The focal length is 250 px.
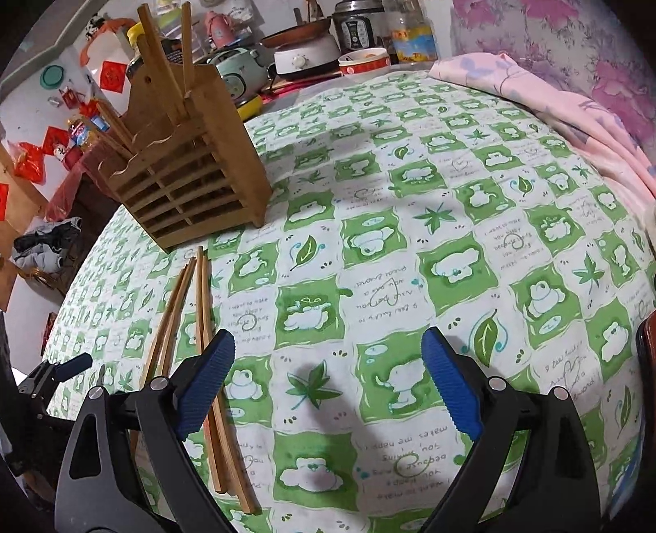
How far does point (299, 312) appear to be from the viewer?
0.507 feet

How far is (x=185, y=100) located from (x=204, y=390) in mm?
184

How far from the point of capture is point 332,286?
15.8 centimetres

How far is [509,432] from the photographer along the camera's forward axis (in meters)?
0.045

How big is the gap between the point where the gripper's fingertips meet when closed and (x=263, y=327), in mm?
52

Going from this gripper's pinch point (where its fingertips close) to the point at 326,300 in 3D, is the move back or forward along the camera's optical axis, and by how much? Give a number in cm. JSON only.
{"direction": "forward", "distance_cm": 2.5}

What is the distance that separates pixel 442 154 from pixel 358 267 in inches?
5.79

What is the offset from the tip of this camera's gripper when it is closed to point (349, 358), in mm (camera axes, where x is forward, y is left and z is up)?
(-1, -10, -14)

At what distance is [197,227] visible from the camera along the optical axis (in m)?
0.229

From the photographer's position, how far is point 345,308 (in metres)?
0.146

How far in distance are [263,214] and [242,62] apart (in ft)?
2.533

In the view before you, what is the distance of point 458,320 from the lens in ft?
0.392

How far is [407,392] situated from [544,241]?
134 mm

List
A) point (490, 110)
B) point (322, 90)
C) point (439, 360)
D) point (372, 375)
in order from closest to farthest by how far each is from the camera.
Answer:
point (439, 360), point (372, 375), point (490, 110), point (322, 90)

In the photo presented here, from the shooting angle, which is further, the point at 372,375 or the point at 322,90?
the point at 322,90

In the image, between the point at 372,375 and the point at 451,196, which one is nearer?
the point at 372,375

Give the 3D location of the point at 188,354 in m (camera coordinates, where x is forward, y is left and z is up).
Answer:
(0.162, 0.107, -0.070)

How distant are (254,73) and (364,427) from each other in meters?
0.963

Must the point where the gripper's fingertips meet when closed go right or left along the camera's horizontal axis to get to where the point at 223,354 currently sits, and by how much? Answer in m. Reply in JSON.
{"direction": "left", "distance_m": 0.047}

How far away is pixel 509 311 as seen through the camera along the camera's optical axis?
0.111 metres

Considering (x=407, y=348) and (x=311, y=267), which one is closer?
(x=407, y=348)

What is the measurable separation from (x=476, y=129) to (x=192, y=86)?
0.286 metres

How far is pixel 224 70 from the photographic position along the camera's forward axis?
0.615m

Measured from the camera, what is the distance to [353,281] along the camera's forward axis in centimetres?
15.7

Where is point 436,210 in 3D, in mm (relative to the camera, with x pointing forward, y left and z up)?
(170, -78, 38)

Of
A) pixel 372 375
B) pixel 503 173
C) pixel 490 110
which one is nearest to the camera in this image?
pixel 372 375

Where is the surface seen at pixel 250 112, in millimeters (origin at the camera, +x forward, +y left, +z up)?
(541, 200, 383)
